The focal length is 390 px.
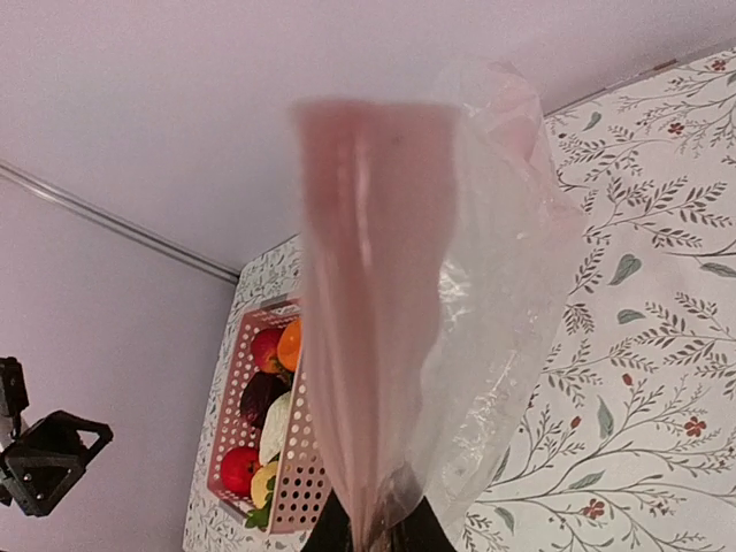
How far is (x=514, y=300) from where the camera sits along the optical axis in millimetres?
292

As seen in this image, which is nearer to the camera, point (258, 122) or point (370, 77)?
point (370, 77)

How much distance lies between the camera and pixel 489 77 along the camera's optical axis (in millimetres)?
373

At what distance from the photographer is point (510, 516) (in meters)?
0.26

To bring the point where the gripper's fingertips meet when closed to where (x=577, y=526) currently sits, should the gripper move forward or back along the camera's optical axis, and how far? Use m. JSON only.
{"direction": "forward", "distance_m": 0.120}

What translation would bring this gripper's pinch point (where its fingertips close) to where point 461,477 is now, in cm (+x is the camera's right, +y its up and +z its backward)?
(7.5, -11.7, -19.7)

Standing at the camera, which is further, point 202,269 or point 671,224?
point 202,269

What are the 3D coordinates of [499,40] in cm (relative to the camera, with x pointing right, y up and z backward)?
(13.1, 23.6, -33.4)

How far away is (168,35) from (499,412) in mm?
527

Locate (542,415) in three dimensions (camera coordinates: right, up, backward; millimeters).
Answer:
(136, -112, -275)

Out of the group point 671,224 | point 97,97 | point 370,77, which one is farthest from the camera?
point 97,97

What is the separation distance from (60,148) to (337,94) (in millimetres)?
572

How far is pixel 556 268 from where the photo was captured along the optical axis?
1.017ft

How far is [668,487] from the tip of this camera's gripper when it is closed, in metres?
0.23

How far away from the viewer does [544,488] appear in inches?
9.72

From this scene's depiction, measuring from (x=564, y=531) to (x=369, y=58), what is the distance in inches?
18.68

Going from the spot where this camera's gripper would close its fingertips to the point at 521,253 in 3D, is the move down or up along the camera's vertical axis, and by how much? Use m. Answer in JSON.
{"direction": "up", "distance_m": 0.069}

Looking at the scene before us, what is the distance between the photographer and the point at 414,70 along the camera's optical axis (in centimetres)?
38.9

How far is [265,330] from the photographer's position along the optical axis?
55.3 cm

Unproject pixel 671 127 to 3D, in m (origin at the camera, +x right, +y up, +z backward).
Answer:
(0.270, 0.132, -0.262)

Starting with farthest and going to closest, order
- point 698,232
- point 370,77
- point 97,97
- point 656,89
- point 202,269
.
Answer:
point 202,269
point 97,97
point 370,77
point 656,89
point 698,232

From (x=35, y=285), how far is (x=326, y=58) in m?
0.77

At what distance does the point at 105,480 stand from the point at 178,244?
585mm

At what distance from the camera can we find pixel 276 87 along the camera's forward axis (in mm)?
434

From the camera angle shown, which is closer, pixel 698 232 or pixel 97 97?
pixel 698 232

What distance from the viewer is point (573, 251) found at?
0.31 metres

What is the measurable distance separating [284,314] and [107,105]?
0.43 metres
